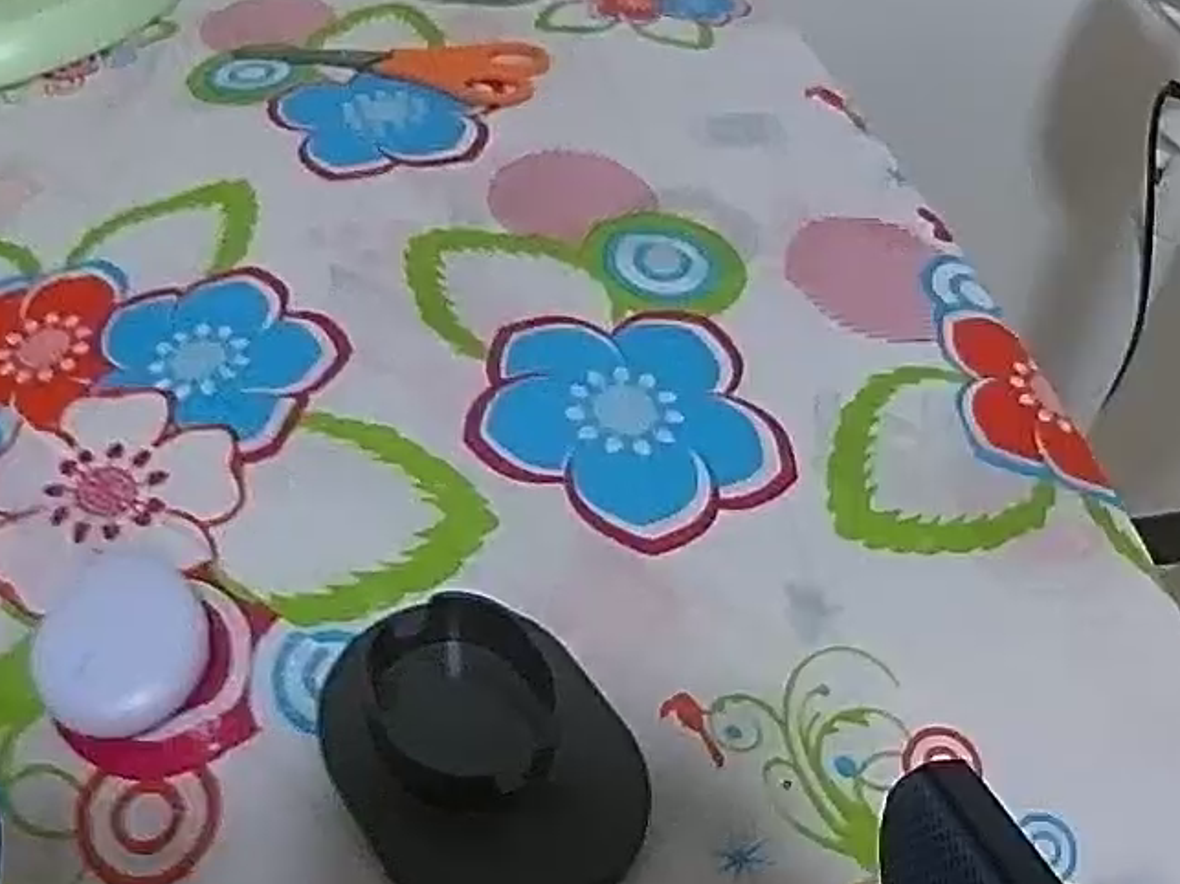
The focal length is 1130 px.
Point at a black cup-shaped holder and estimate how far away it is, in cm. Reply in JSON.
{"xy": [481, 758], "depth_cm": 19.5}
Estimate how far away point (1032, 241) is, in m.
0.756
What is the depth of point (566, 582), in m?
0.243
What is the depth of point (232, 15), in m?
0.464
